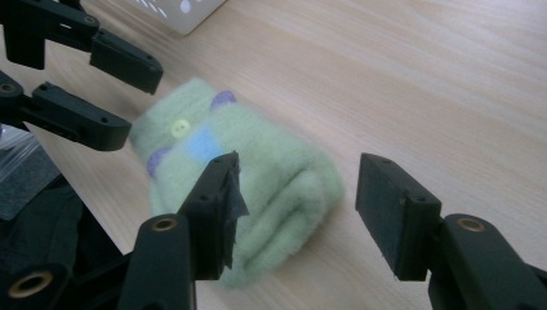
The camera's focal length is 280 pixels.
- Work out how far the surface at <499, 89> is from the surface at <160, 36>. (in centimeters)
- roughly 25.7cm
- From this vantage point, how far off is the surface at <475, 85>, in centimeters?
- roughly 16.2cm
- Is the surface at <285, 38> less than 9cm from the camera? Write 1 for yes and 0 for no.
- 0
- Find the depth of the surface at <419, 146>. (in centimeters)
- roughly 15.4cm
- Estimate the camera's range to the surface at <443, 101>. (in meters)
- roughly 0.162m
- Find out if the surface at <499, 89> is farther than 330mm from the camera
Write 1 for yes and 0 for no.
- 0
